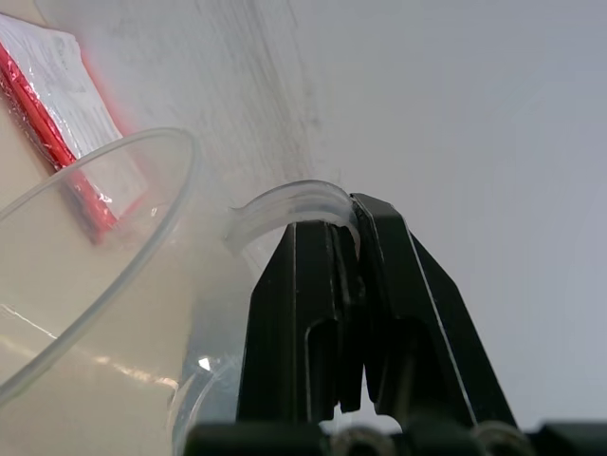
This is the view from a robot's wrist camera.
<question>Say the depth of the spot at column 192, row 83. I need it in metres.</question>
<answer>0.53 m.</answer>
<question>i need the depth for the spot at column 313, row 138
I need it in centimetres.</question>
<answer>59 cm.</answer>
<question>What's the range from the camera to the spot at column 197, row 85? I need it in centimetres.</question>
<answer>53 cm.</answer>
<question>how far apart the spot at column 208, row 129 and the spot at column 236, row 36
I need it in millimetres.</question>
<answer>136 mm.</answer>
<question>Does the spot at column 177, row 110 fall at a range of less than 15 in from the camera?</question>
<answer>No.</answer>
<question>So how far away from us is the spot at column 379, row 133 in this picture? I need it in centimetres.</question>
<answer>60 cm.</answer>
